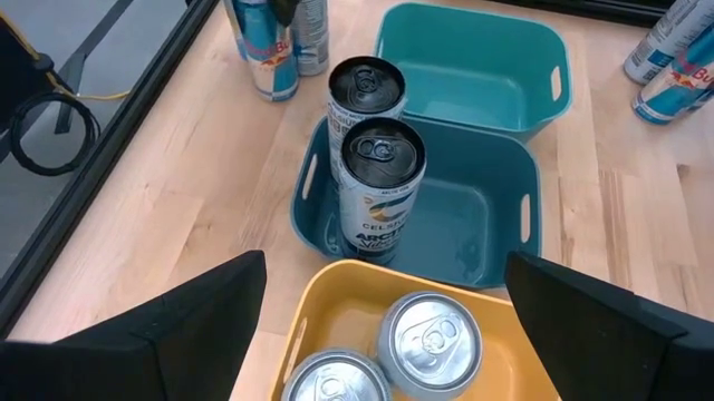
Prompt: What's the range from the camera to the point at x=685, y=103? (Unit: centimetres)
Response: Estimated at 41.7 centimetres.

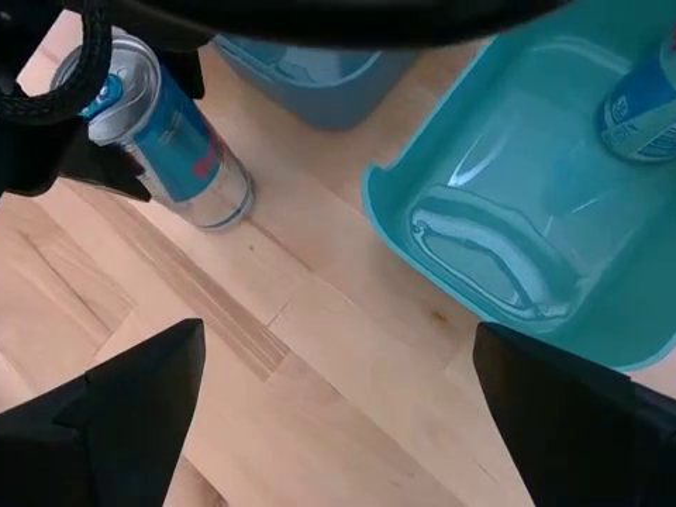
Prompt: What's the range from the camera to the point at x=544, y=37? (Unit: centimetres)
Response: Estimated at 29.7 centimetres.

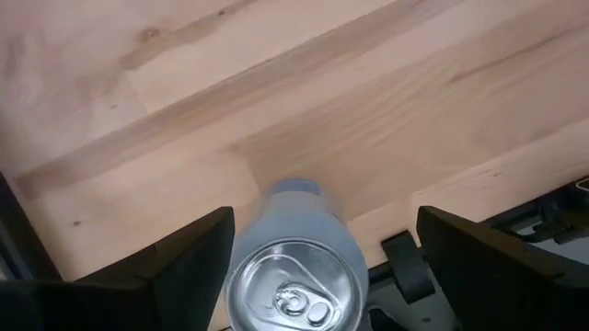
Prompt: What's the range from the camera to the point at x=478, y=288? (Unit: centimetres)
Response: Estimated at 7.6 centimetres.

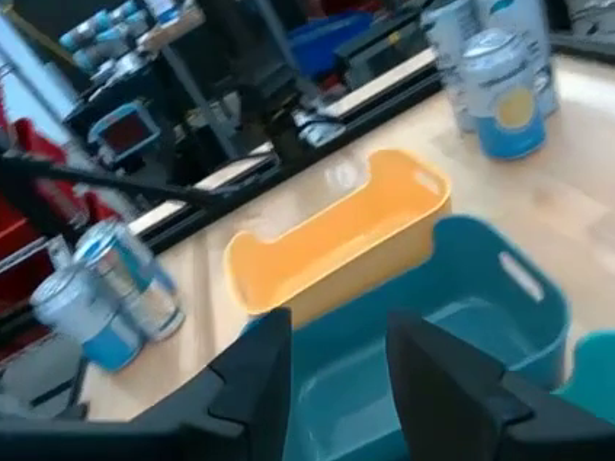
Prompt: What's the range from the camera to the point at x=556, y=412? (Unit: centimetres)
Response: Estimated at 6.1 centimetres.

